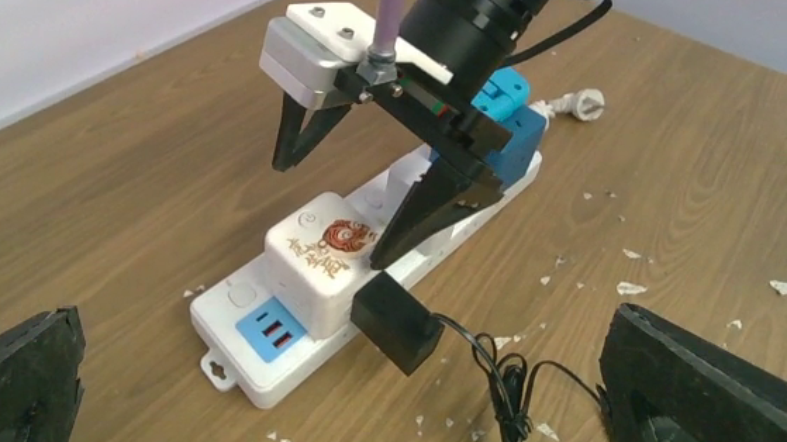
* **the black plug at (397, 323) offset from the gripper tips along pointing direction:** 16.2 cm.
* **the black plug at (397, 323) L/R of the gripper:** Right.
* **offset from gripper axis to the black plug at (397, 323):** 3.4 cm to the right, 14.8 cm down.
